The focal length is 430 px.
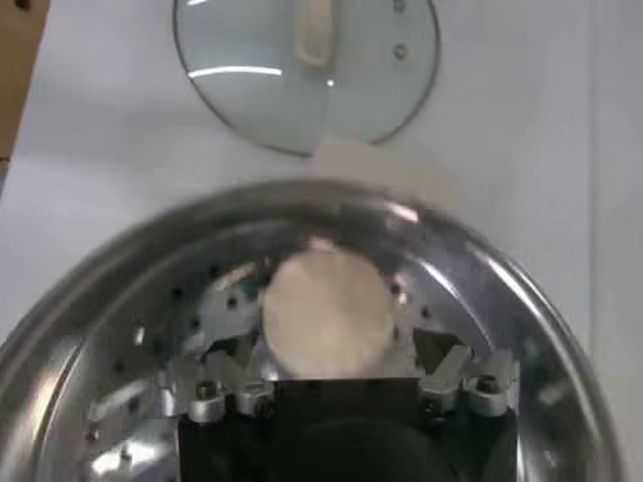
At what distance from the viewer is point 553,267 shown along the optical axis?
0.440 m

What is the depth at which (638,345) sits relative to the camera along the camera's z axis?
43.0 cm

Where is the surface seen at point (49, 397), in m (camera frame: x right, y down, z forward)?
(-0.138, 0.080, 0.217)

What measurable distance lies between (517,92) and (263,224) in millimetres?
362

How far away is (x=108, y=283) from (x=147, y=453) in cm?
10.4

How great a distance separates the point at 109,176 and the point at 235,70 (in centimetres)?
16.3

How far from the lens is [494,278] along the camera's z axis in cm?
22.4

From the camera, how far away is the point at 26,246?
15.25 inches

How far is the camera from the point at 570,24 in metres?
0.495

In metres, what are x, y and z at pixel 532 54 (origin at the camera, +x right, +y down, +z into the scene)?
(0.236, -0.209, 0.482)

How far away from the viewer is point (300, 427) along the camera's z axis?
139mm

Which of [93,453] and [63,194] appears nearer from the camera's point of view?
[93,453]

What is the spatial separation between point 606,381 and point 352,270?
1.106 feet

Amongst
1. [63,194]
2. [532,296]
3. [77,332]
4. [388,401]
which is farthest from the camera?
[63,194]

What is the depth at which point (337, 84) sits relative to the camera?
0.449m

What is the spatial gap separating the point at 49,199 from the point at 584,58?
584mm

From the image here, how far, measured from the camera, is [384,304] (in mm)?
247

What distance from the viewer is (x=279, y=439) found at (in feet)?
0.443

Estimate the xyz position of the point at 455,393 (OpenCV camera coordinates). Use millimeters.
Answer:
(47, 54, 150)

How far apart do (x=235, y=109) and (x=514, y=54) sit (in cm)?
31.4

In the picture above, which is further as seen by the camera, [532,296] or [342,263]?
[342,263]

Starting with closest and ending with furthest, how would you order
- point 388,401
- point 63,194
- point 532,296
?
point 388,401, point 532,296, point 63,194

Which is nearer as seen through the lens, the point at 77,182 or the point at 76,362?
the point at 76,362
